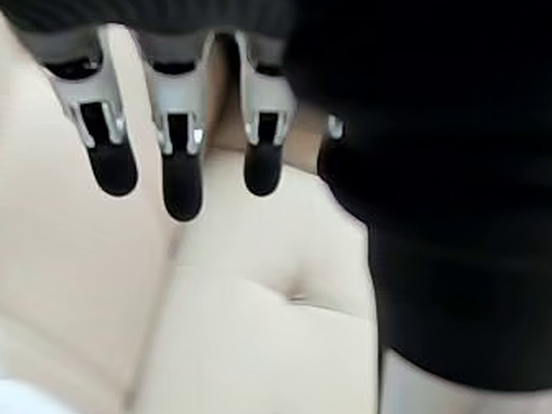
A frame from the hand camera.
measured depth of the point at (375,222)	6.2 cm.
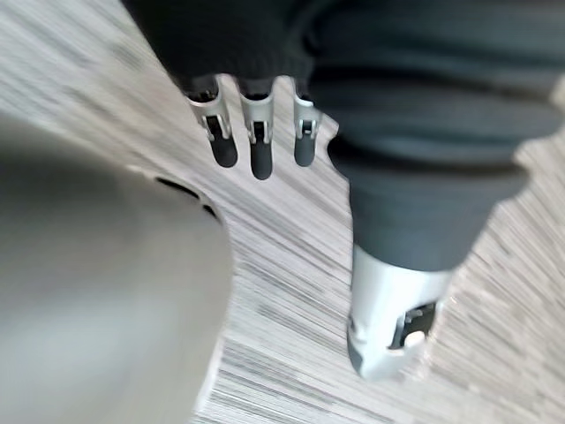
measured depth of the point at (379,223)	6.4 cm.
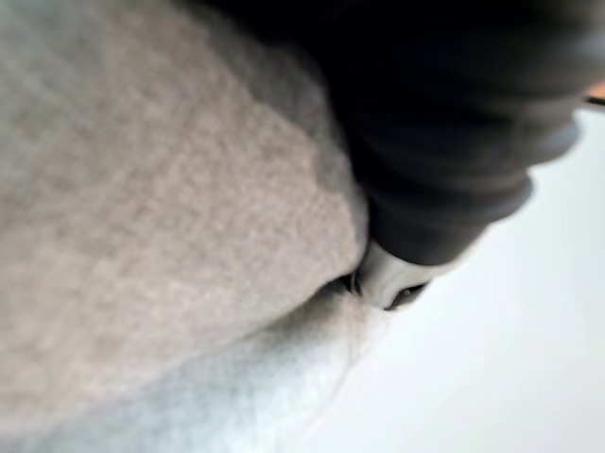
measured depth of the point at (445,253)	6.7 cm.
